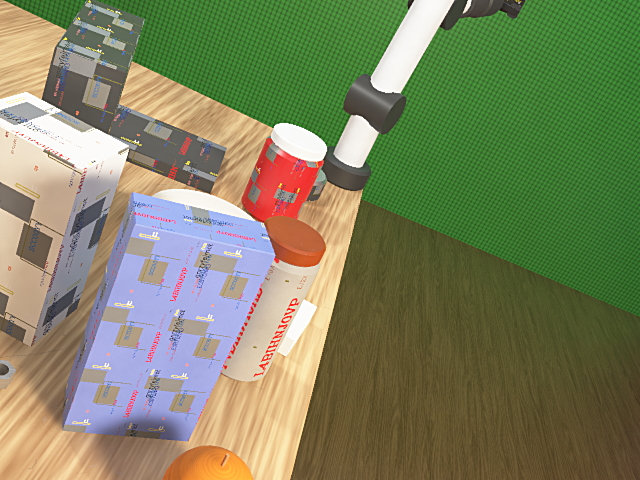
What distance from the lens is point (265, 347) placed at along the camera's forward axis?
23.45 inches

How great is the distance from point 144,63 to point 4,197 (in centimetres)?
293.2

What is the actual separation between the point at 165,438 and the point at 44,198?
0.648 feet

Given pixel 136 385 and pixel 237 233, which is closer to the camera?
pixel 237 233

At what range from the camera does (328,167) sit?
1.08 meters

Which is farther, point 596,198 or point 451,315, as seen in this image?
point 596,198

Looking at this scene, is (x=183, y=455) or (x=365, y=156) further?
(x=365, y=156)

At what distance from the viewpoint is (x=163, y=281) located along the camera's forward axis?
445 millimetres

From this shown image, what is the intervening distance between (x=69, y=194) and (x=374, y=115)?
62.9cm

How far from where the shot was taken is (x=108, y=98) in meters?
0.57

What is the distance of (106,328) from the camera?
0.45 metres

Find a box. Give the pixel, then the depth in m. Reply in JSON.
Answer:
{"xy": [164, 319], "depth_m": 0.462}

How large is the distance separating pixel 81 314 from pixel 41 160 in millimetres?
171

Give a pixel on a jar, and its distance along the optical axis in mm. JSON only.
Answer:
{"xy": [276, 297], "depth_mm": 568}

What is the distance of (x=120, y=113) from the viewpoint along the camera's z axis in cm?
94.1

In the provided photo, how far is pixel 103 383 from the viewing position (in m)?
0.48

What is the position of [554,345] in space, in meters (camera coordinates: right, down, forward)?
(1.021, 0.459, 3.047)

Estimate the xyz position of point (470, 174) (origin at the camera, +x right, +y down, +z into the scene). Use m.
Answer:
(0.742, -0.323, 3.448)

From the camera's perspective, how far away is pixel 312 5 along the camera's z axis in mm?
3112
